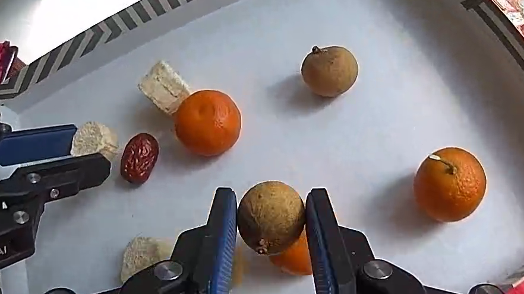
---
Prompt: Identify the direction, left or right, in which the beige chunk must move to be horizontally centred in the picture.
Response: right

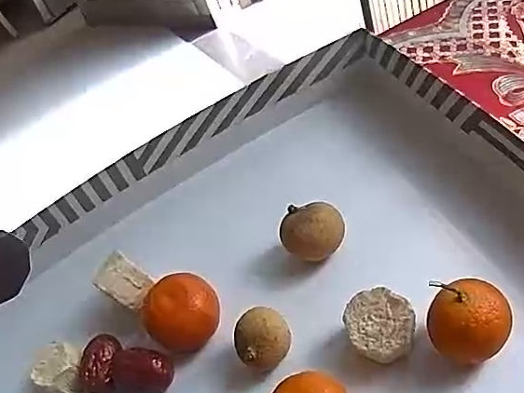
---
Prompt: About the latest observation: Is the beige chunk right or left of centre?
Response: right

